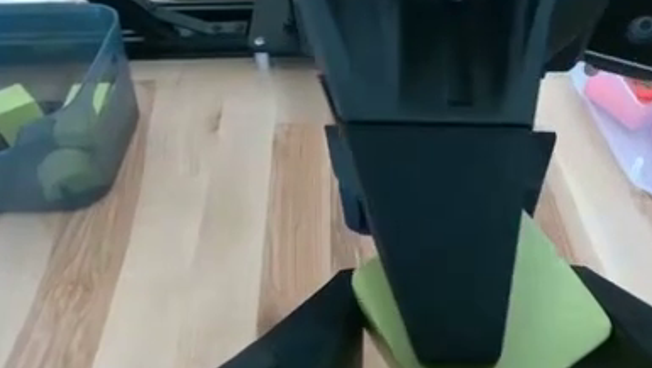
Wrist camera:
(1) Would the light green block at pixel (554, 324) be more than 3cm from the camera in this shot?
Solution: Yes.
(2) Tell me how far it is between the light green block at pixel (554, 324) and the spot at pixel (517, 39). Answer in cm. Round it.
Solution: It's about 4cm.
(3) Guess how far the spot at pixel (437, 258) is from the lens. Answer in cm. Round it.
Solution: Somewhere near 8cm.
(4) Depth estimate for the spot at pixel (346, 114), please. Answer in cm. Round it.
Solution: Approximately 8cm.
